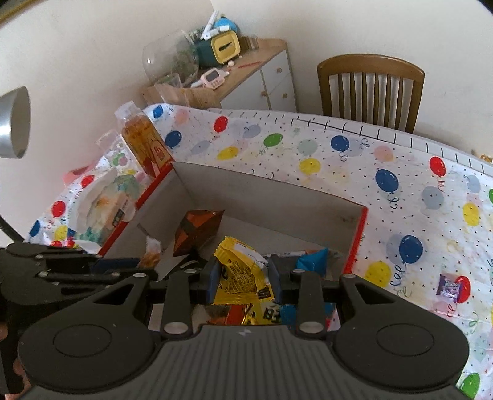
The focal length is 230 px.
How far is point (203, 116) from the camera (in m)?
0.548
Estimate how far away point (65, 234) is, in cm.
41.7
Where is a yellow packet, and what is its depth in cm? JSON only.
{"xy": [243, 271], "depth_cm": 13.3}
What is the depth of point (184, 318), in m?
0.061
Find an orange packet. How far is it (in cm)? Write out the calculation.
Position in the image: (194, 231)
Endpoints: (178, 226), (211, 238)
Size in the image = √((211 − 178)² + (238 − 226)²) = 35 px
Real size ≈ 4.7 cm
Distance from the camera = focal length × real size / size in the image = 230 × 4.7 / 35 = 30.9 cm
